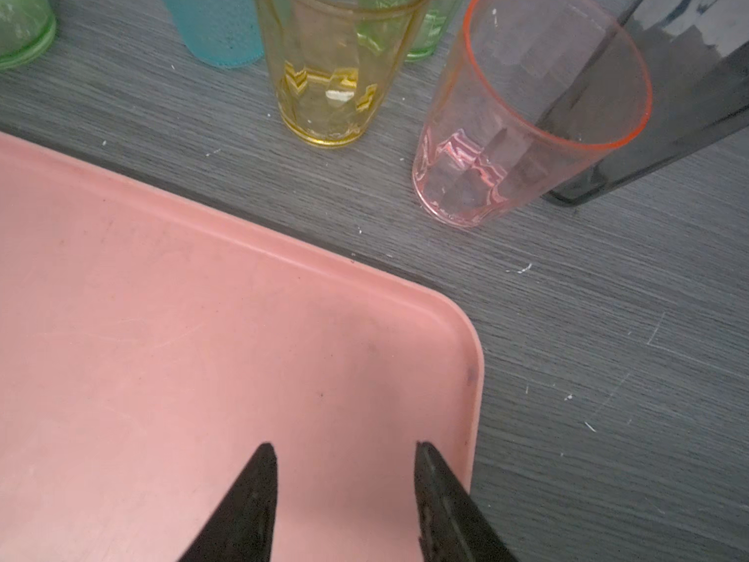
Input: Tallying items from right to left across the image, does the yellow faceted tumbler at pixel (340,20) get tallied before the short pink tumbler at pixel (537,25)?
Output: no
Input: Does nudging the short pink tumbler at pixel (537,25) toward the left edge of the picture mean closing in on the yellow faceted tumbler at pixel (340,20) sideways?
Output: yes
